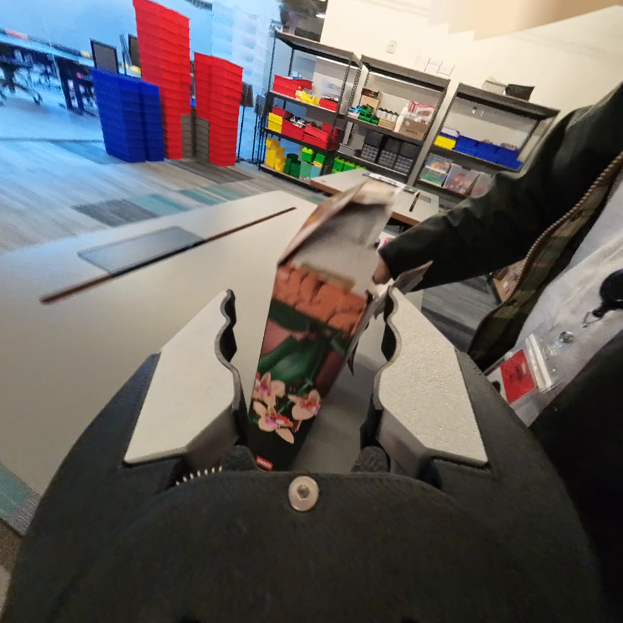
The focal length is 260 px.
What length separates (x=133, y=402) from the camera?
0.237 ft

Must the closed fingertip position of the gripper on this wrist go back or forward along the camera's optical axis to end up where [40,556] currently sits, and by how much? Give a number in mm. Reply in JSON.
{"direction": "back", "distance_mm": 107}

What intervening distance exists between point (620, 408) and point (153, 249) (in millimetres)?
785

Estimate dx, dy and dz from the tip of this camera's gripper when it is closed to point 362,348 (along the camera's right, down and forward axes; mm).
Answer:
(103, 90, 376)

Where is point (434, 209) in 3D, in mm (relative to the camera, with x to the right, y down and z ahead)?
(821, -678, 1738)

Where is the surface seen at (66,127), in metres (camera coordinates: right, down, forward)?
(-3.557, -2.677, 3.793)

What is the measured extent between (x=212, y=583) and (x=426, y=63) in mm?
4974

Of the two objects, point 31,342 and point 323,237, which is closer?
point 323,237

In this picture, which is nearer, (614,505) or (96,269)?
(614,505)

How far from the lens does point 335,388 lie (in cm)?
43.5

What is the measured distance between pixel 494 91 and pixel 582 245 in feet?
14.553

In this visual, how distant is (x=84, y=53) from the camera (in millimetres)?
3132

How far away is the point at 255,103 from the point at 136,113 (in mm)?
1969

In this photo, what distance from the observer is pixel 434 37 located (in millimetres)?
3571

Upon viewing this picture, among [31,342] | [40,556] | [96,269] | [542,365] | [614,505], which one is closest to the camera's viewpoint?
[40,556]

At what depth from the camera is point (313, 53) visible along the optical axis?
3.964 m

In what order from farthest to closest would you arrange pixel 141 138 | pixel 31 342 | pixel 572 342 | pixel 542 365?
pixel 141 138, pixel 31 342, pixel 542 365, pixel 572 342

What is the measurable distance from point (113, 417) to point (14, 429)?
36.1 cm

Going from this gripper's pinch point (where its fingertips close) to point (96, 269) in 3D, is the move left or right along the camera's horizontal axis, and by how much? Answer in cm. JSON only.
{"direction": "left", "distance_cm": 42.4}

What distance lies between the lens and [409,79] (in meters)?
3.779

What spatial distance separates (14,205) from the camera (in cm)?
195.2

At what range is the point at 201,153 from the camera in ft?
13.889

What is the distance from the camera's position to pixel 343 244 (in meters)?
0.184

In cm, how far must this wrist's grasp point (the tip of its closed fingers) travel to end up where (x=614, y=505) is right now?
30.6

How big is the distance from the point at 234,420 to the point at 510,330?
43.9 cm

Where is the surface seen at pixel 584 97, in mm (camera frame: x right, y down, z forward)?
(3465, -2711, 3317)

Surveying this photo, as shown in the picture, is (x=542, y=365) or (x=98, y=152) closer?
(x=542, y=365)
